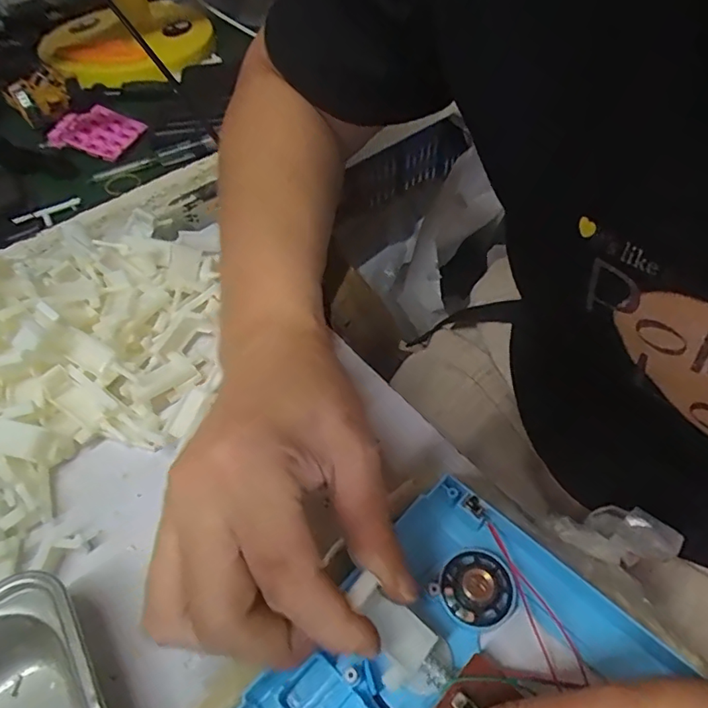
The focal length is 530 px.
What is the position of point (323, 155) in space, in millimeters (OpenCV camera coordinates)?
(-18, -120, 319)

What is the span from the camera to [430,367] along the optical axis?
419 mm

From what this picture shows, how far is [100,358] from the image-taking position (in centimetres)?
30.6

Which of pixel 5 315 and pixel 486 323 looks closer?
pixel 5 315

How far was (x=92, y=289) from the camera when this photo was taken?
0.345m

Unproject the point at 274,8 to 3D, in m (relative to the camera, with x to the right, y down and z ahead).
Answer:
(-0.047, -0.207, 0.317)

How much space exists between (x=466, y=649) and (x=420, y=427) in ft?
0.404

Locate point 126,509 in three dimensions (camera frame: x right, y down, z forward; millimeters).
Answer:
(-123, 84, 285)

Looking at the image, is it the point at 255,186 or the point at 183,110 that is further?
the point at 183,110

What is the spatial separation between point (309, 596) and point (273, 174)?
229 millimetres

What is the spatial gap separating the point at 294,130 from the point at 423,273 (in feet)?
0.814

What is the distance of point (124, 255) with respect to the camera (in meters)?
0.365

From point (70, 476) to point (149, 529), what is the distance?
6.1cm

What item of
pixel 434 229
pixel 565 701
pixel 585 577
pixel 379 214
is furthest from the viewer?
pixel 379 214

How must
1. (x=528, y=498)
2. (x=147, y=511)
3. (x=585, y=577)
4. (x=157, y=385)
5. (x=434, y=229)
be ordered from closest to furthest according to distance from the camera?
(x=585, y=577) < (x=147, y=511) < (x=157, y=385) < (x=528, y=498) < (x=434, y=229)

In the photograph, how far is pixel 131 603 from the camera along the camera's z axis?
0.259 m

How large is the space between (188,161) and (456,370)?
0.304 metres

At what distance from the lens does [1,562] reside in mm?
258

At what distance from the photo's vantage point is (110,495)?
290 mm

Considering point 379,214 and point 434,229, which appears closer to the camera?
point 434,229

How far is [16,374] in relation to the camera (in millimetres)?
299

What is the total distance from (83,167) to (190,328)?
0.897 ft

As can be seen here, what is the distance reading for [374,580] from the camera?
18.3 centimetres
